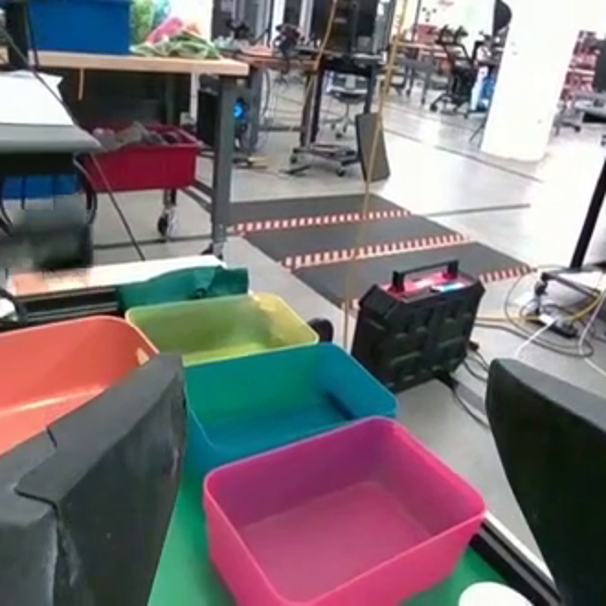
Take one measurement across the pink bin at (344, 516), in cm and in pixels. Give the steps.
Physical size ≈ 20.5 cm
Edges: (216, 566), (467, 483)
Size in the image = √((467 − 216)² + (566 − 483)²) = 264 px
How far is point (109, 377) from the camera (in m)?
0.628
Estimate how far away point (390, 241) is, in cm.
418.1
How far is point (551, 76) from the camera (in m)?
5.377
